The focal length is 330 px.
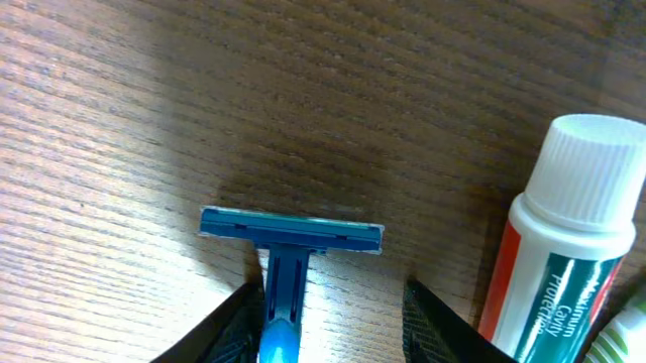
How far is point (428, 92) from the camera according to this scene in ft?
0.23

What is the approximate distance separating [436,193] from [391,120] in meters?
0.02

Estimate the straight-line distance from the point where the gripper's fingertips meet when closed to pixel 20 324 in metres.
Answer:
0.09

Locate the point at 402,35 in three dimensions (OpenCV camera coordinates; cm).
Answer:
(1.5, -2.9, 6.4)

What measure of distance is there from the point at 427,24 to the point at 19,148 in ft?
0.31

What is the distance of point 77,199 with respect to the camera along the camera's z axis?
0.08m

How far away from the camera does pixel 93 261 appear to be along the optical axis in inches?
3.51

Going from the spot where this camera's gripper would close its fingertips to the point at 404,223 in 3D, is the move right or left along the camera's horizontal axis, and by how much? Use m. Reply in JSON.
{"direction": "right", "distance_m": 0.021}

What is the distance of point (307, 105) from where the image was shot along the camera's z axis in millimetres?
71

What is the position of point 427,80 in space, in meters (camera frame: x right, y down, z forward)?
(0.021, -0.021, 0.068)

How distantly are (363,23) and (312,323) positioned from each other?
8.3 cm

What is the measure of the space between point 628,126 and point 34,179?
0.427 ft

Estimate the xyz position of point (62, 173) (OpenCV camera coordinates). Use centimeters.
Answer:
(-6.3, -0.2, 7.7)

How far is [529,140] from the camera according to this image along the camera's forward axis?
0.243 feet

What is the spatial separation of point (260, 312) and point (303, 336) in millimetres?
21

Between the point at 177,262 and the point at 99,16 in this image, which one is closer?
the point at 99,16

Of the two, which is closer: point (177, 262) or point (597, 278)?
point (597, 278)

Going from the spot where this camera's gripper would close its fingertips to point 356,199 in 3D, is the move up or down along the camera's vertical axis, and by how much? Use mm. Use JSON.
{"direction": "up", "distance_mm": 30}

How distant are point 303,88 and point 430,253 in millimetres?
55

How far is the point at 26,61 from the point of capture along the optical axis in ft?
0.22

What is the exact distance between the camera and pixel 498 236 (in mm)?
86

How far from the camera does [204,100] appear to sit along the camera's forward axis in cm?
7.0

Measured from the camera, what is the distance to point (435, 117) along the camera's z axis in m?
0.07

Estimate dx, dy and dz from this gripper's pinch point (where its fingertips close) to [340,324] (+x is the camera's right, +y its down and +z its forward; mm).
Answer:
(6, 10, 5)
